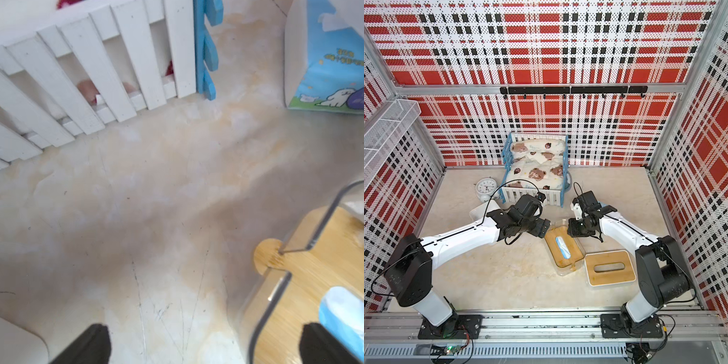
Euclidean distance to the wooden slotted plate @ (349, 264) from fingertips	10 cm.
